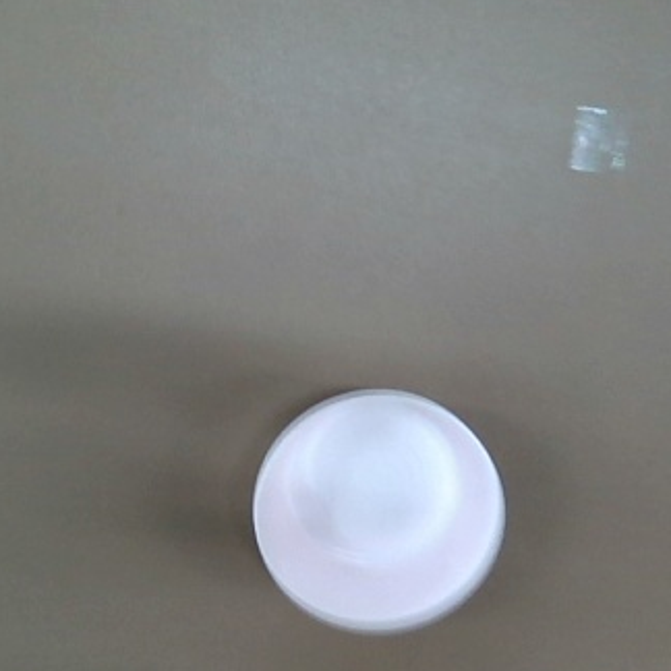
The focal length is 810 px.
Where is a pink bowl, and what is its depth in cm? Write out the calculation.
Position in the image: (377, 510)
Edge pixels: (251, 511), (504, 511)
Size in pixels = 504 − 251 = 253 px
Actual size ≈ 12.9 cm
Distance = focal length × actual size ÷ size in pixels = 810 × 12.9 ÷ 253 = 41.3 cm
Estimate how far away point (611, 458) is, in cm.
42.7
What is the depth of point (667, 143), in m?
0.387
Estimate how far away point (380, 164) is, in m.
0.387
